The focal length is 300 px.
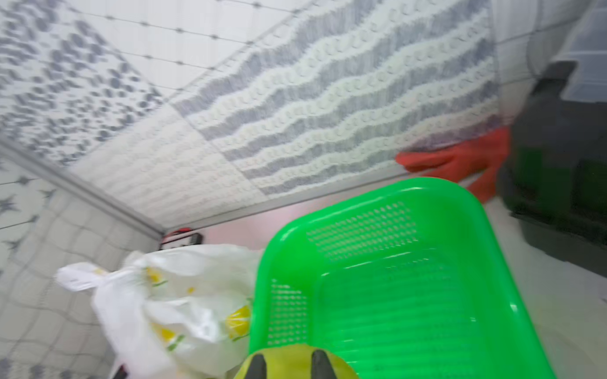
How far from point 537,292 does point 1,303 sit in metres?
0.831

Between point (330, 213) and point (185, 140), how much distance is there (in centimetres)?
29.6

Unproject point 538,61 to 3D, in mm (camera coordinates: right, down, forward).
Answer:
(263, -133, 355)

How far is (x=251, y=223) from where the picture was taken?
0.602 m

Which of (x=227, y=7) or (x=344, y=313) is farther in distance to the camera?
(x=344, y=313)

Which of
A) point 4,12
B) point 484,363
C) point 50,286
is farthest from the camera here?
point 50,286

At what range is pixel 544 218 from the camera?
249 mm

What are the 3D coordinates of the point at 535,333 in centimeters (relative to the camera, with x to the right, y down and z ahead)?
(16.2, 9.5, 21.5)

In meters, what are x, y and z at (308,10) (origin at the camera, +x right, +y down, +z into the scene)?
(0.004, -0.183, 0.334)

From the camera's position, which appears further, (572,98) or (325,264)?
(325,264)

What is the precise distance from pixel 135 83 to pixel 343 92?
0.998ft

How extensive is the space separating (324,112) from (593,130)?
290 millimetres

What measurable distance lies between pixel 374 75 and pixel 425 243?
208 millimetres

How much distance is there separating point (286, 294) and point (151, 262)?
19.4 cm

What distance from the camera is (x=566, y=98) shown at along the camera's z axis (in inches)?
8.34

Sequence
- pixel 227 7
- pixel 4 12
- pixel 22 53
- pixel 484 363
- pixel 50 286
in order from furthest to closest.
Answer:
1. pixel 50 286
2. pixel 22 53
3. pixel 4 12
4. pixel 227 7
5. pixel 484 363

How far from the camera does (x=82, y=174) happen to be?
2.080ft

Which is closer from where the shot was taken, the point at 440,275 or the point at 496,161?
the point at 440,275

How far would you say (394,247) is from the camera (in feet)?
1.287

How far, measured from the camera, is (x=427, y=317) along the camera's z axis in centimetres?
34.2

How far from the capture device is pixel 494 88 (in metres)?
0.384

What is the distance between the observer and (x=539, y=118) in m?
0.221

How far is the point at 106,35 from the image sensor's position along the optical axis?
14.81 inches
